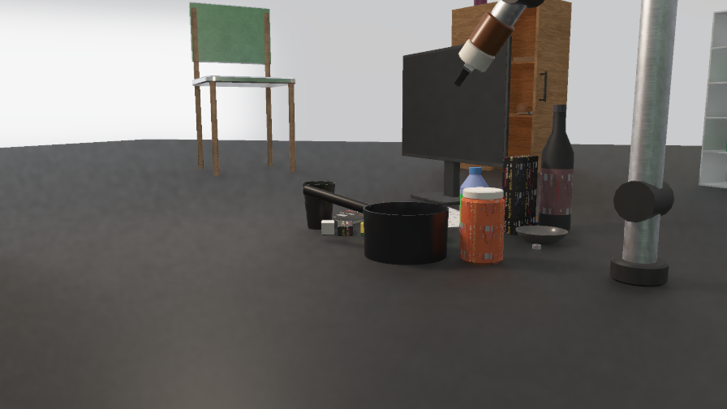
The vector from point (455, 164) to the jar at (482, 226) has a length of 0.84 meters.
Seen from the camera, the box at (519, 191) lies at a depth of 1.33 meters.
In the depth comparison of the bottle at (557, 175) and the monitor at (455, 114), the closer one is the bottle.
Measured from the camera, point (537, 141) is 2.70 meters away.
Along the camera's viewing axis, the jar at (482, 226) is 1.06 meters out.
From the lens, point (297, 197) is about 1.97 meters away.
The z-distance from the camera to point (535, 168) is 1.37 meters.
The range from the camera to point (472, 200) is 1.06 meters.
